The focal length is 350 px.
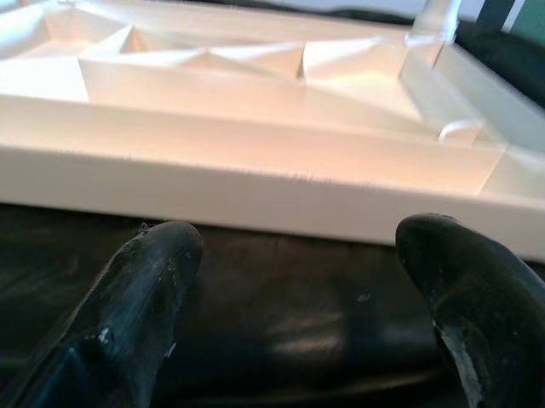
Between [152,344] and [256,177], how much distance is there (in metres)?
0.07

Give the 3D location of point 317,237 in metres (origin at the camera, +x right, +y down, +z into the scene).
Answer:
(0.019, 0.017, 0.152)

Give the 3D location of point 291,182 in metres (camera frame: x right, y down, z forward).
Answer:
(0.007, -0.006, 0.129)

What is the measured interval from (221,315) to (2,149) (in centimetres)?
9.9

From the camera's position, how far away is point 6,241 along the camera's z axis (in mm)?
136

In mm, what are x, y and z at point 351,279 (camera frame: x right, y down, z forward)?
(32, 33, 141)

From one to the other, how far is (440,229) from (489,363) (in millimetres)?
29

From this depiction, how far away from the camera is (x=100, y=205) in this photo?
0.463 feet

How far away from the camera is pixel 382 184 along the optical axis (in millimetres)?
124

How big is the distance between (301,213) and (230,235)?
0.106 ft

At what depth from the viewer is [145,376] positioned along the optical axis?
6.5 centimetres

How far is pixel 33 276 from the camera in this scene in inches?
4.98

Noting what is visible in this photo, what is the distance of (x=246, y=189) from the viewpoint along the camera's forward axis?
133 millimetres

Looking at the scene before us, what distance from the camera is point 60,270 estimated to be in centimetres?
12.9

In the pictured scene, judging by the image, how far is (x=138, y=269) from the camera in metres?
0.07

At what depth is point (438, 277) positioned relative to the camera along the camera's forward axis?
0.08 m

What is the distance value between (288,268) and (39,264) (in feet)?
0.31

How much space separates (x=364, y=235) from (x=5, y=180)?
0.14 meters

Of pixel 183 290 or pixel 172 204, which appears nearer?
pixel 183 290

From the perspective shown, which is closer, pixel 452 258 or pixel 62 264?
pixel 452 258

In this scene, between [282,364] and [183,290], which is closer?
[183,290]
